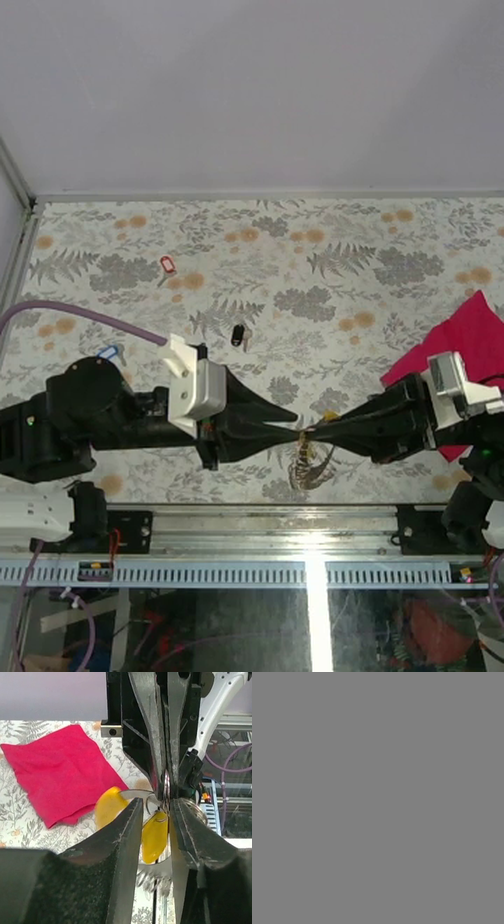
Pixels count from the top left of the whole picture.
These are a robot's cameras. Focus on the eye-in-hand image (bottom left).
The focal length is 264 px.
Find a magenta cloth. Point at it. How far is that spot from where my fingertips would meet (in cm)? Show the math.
Where the fingertips would meet: at (154, 804), depth ≈ 14.9 cm
Magenta cloth: at (61, 771), depth ≈ 62.8 cm
Forward = object depth - fingertip depth = 62.8 - 14.9 = 47.9 cm
Right of the fingertips ≈ -23.4 cm
Down from the fingertips ≈ -1.8 cm
Straight-line distance = √(forward² + right² + down²) = √(47.9² + (-23.4)² + (-1.8)²) = 53.3 cm
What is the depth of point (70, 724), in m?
0.780
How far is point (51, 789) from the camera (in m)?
0.594
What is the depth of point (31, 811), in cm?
58.7
